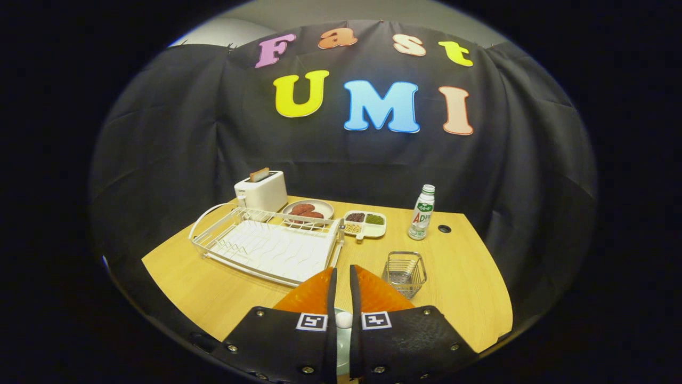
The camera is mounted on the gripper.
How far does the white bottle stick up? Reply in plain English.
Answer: Its top is 18.7 centimeters up.
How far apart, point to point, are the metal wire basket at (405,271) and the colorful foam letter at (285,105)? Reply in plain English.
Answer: Close to 92.9 centimeters.
